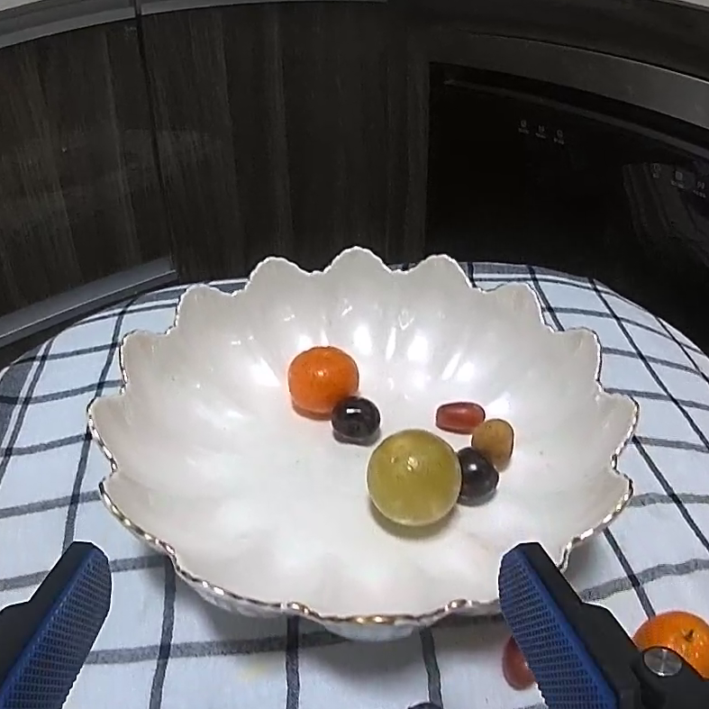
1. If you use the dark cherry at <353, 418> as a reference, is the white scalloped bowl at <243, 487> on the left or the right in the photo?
left
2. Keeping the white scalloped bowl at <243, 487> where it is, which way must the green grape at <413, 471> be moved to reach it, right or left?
left
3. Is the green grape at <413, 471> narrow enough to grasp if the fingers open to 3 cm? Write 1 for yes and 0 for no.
0
